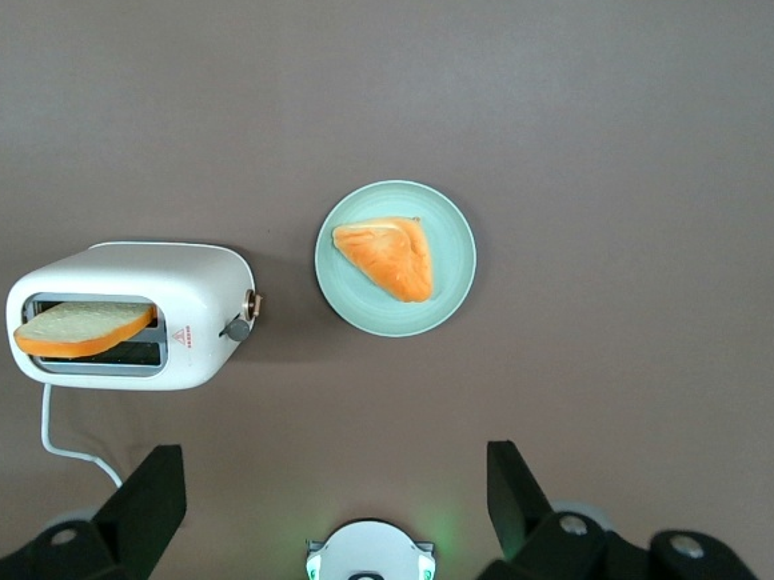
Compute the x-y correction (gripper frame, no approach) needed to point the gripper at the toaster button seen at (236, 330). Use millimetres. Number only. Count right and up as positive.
-136, -69

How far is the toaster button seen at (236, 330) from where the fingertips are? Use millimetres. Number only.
410

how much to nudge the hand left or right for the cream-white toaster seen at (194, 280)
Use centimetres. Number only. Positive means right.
-18

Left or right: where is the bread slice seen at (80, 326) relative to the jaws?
left

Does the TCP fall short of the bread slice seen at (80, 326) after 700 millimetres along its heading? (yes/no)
No

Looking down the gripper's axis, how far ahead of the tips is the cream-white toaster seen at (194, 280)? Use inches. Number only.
15

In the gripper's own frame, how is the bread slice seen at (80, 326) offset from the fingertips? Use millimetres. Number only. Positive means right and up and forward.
-271, -51, 327

